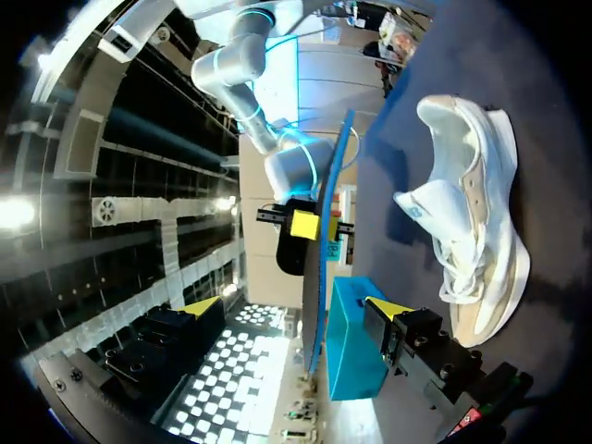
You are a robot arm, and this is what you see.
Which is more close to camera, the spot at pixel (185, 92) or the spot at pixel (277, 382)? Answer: The spot at pixel (185, 92)
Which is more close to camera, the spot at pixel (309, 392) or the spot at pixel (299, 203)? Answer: The spot at pixel (299, 203)
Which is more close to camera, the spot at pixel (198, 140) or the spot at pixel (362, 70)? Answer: The spot at pixel (362, 70)
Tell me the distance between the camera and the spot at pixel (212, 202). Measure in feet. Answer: 21.4 feet
